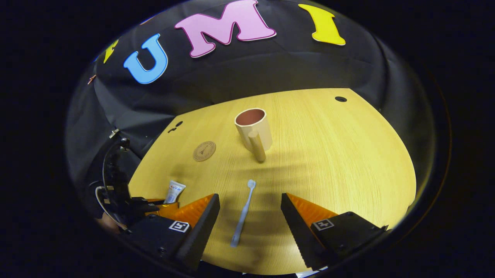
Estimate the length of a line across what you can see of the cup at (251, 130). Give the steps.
True span ~ 7.1 cm
Endpoints: (240, 134), (269, 126)
Span in pixels = sqrt((269 - 240)**2 + (134 - 126)**2) = 30 px
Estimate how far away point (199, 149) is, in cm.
41.8
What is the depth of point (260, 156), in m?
0.272
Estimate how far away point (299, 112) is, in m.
0.402
